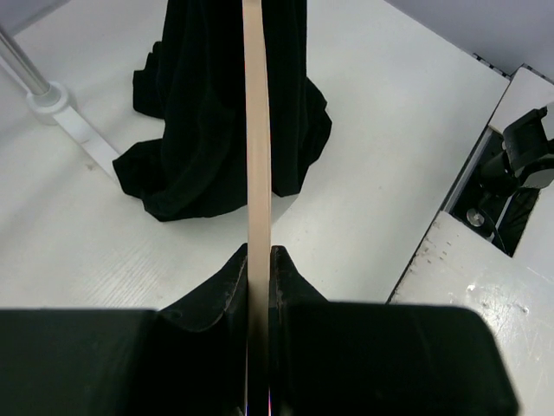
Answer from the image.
Q: Give me the direct distance from point <216, 294> to point <309, 126>.
[A] 66 cm
[B] 47 cm
A: B
Q: Can you tell how far point <61, 271> is from the camera?
[A] 21 cm
[B] 42 cm
[C] 11 cm
A: B
Q: Can you tell if point <305, 234> is more than 34 cm away from the camera?
[A] No
[B] Yes
A: B
Q: How far off is point <35, 271> from whoever took this picture?
[A] 28 cm
[B] 62 cm
[C] 42 cm
[D] 19 cm
A: C
Q: Give me the depth of point <309, 126>.
[A] 5 cm
[B] 11 cm
[C] 52 cm
[D] 24 cm
A: C
